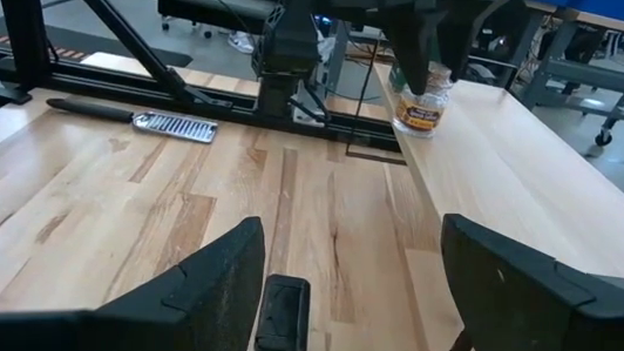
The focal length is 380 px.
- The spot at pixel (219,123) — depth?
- about 596 mm
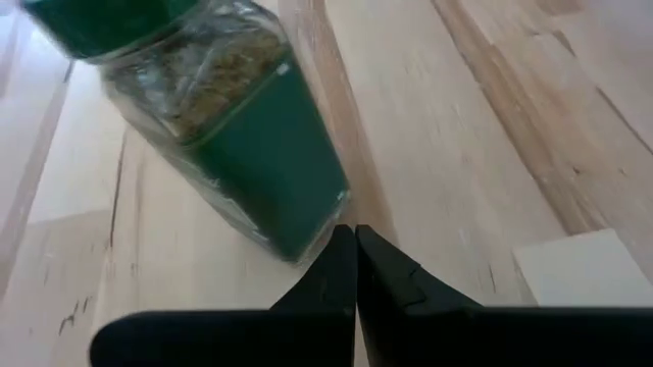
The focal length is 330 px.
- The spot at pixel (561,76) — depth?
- about 181 mm
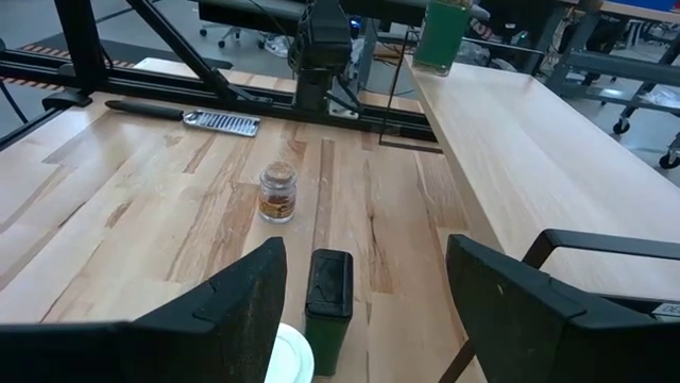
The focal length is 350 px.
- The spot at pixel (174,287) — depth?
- about 309 mm
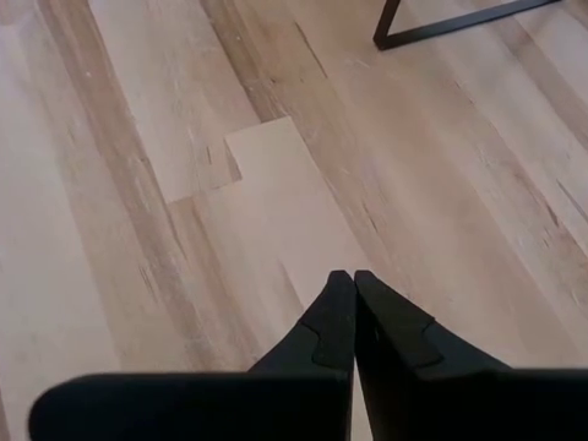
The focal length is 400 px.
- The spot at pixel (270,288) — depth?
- about 207 mm
